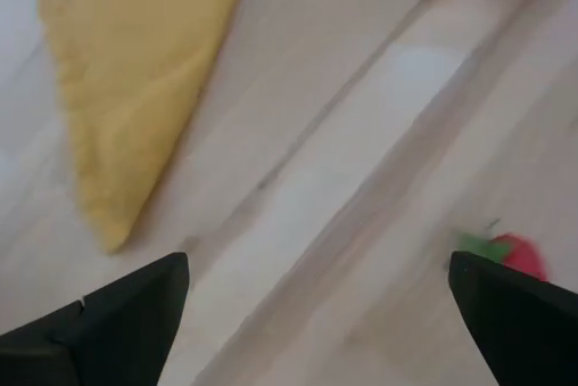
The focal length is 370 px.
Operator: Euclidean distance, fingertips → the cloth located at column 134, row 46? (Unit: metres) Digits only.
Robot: 0.209
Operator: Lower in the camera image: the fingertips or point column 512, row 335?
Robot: point column 512, row 335
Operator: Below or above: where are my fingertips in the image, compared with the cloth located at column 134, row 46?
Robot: below
